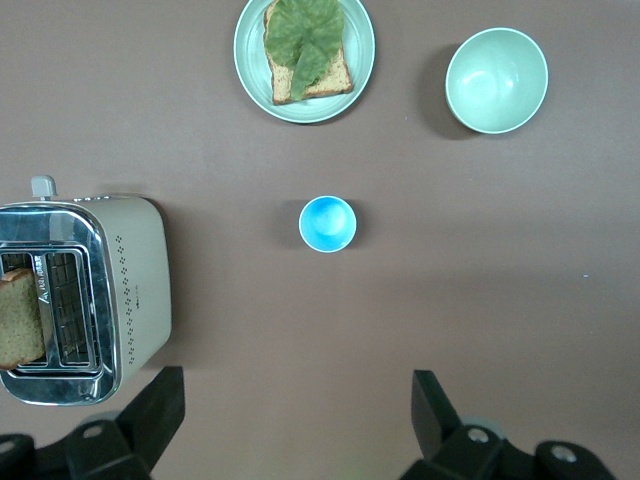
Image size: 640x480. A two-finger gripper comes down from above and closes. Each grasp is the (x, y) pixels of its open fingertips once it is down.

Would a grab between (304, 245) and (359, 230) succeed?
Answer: Yes

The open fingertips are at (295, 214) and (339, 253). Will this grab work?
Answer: Yes

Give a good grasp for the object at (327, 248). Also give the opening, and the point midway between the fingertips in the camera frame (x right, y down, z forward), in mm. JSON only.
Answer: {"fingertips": [[297, 232], [358, 232]], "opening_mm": 89, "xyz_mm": [7, -17, 567]}

